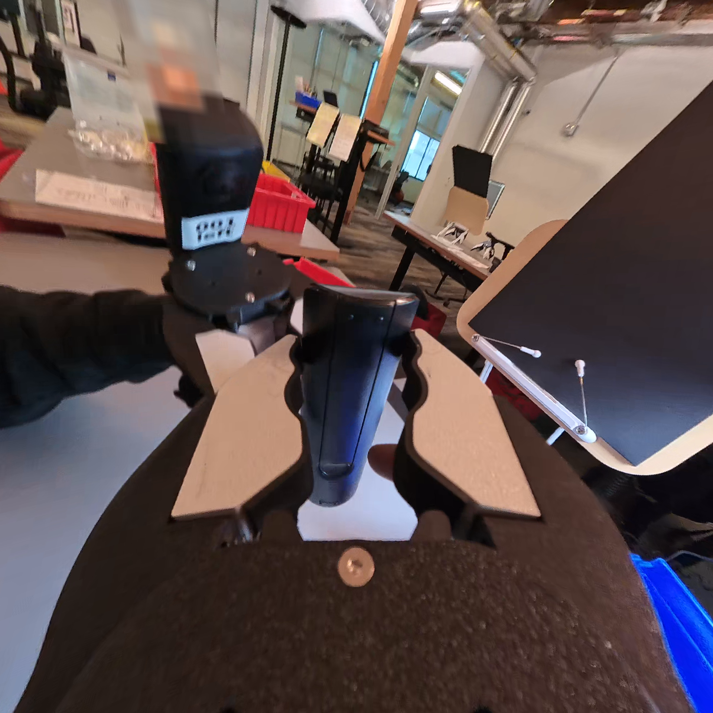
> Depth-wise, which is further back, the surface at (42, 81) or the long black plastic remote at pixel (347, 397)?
the surface at (42, 81)
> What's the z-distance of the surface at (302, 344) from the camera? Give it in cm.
12.8 centimetres
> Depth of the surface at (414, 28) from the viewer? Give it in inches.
162.4 inches
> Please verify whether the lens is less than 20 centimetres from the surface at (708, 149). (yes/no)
no
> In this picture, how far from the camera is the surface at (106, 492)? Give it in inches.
11.6 inches
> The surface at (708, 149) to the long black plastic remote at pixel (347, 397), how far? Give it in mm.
587 millimetres
